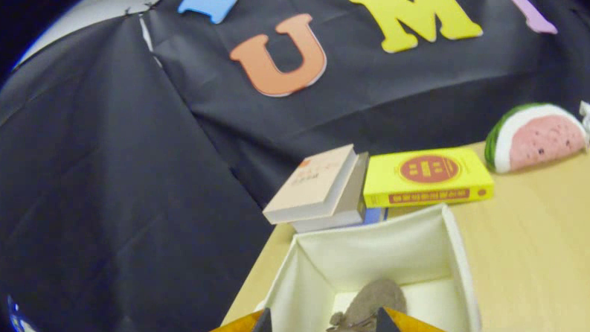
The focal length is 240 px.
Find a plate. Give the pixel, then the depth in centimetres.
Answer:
I can't answer that: there isn't a plate in the photo.
Locate the yellow book and estimate the distance from the camera (centimetres).
Answer:
column 428, row 176, 44.2 cm
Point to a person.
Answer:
The camera can't see the person from here.
The tan book is how far from the camera?
Answer:
Estimated at 57.5 cm.
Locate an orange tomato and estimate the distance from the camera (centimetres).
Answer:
I can't answer that: there isn't an orange tomato in the photo.
